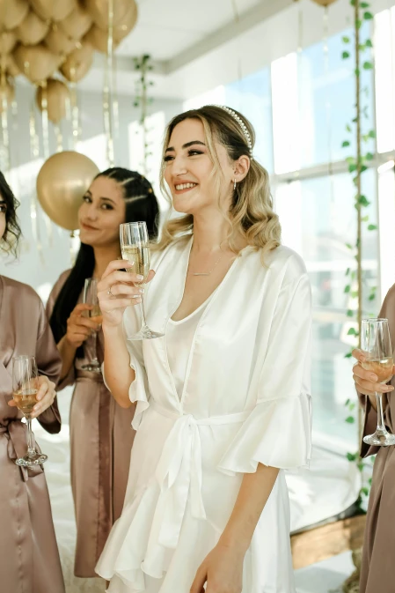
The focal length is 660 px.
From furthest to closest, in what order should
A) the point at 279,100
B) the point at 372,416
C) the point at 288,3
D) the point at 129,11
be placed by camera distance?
the point at 279,100, the point at 288,3, the point at 129,11, the point at 372,416

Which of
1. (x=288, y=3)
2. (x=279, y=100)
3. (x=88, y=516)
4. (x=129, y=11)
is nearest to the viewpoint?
(x=88, y=516)

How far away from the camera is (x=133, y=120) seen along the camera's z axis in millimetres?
6491

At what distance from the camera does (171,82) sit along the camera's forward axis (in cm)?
581

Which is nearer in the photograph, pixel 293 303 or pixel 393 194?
pixel 293 303

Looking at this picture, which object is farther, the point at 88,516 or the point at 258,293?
the point at 88,516

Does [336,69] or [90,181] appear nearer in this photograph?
[90,181]

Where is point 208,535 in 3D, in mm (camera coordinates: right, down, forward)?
(26, 587, 1622)

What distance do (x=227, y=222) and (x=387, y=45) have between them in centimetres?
365

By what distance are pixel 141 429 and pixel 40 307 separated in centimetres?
64

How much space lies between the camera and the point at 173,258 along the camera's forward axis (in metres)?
1.94

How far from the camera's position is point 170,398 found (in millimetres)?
1689

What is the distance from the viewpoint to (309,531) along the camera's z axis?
11.1 ft

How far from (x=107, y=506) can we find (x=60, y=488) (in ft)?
5.79

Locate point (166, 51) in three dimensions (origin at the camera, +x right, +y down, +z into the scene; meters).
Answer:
(-0.25, -1.96, 5.23)

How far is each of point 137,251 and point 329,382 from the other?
4.78m

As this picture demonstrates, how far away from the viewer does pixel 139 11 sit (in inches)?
174

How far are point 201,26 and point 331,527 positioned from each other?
3.46 metres

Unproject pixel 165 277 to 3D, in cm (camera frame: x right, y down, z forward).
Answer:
(-9, -6, 190)

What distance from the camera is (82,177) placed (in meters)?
3.07

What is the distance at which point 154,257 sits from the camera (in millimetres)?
1973

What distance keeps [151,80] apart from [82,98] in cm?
85

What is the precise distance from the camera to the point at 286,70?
599cm
